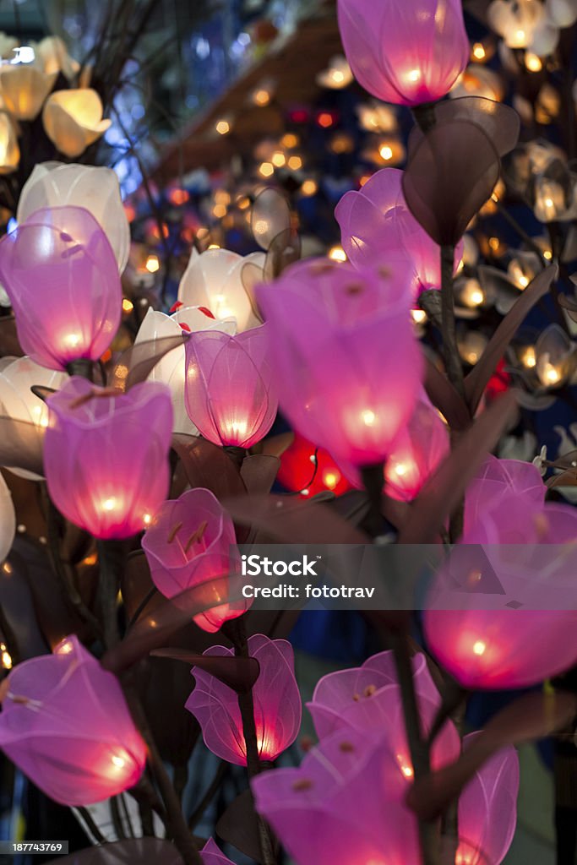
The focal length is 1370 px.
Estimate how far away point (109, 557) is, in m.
0.557
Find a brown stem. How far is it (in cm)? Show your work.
Pixel: (449, 321)
Edge pixels: (445, 247), (461, 395)
Size in pixels = √((461 − 445)² + (395 − 247)²) = 149 px
Real size ≈ 6.6 cm
Depth = focal length × real size ÷ size in pixels = 1370 × 6.6 ÷ 149 = 60.7 cm
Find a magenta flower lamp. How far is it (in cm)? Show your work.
Pixel: (344, 355)
Edge pixels: (323, 259), (367, 464)
Size in pixels = √((367 − 323)² + (464 − 259)²) = 210 px
Real size ≈ 7.4 cm
Depth = focal length × real size ÷ size in pixels = 1370 × 7.4 ÷ 210 = 48.3 cm
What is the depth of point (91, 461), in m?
0.529
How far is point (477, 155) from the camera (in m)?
0.583
